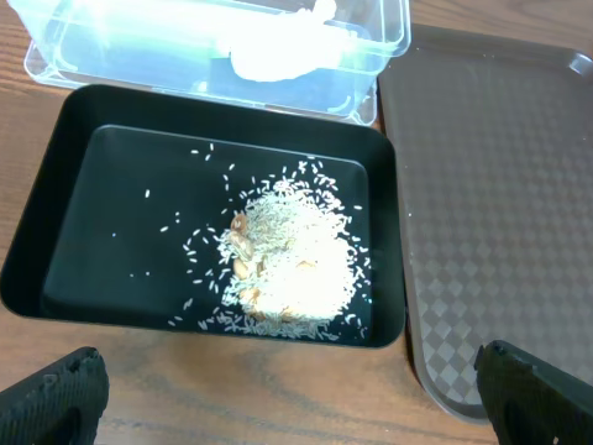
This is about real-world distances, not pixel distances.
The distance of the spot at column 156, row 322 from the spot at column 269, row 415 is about 105 millimetres.
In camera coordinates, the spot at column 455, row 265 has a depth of 357 millimetres.
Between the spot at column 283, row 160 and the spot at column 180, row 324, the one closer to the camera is the spot at column 180, row 324.
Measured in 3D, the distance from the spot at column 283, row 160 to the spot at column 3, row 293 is 233 millimetres.
